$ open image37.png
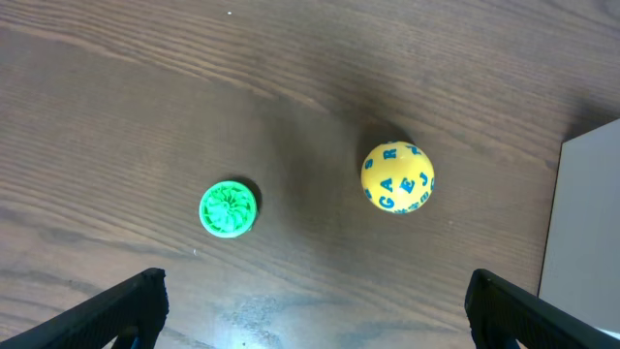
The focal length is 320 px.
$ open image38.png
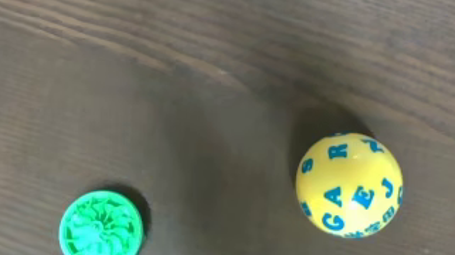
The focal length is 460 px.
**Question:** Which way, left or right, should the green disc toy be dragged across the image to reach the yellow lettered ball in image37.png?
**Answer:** Right.

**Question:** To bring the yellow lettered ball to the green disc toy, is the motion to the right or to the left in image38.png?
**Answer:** Left.

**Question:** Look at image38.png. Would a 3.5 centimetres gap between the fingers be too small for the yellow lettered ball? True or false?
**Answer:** True.

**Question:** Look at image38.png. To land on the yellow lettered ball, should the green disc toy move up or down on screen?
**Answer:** Up.

